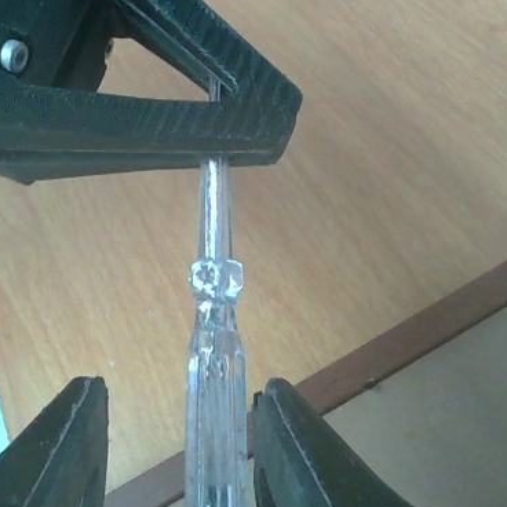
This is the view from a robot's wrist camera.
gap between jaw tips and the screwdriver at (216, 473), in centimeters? Approximately 2.1 cm.
